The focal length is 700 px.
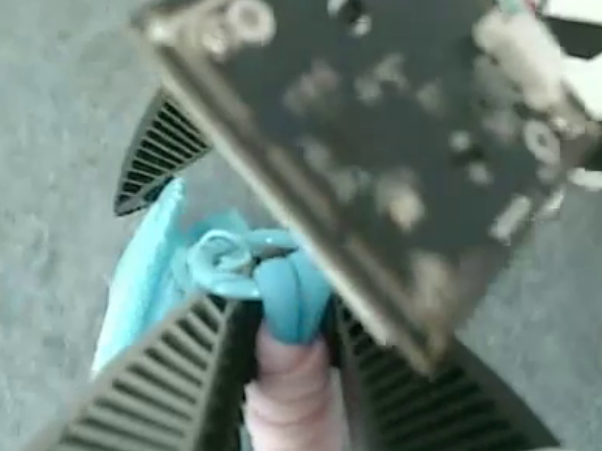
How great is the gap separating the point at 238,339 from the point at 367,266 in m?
0.037

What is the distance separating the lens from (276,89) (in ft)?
0.276

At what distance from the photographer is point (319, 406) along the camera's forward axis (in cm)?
12.6

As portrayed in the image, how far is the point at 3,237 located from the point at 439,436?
33.5 centimetres

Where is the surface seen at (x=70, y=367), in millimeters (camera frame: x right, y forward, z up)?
(-107, 338, -66)

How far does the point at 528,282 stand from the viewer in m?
0.282

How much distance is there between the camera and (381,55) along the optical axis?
8.9 cm

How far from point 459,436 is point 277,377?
0.042m

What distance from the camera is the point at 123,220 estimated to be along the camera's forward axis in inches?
13.86

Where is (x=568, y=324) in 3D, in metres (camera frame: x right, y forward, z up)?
(0.104, 0.273, -0.038)

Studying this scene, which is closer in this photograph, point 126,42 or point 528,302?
point 528,302

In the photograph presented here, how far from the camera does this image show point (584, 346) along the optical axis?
269 mm

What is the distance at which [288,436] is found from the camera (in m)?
0.126

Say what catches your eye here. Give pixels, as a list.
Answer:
- blue zipper ring (224, 258)

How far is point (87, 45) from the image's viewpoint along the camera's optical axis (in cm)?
39.3

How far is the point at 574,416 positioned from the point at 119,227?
0.223 m

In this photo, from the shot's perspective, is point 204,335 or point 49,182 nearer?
point 204,335
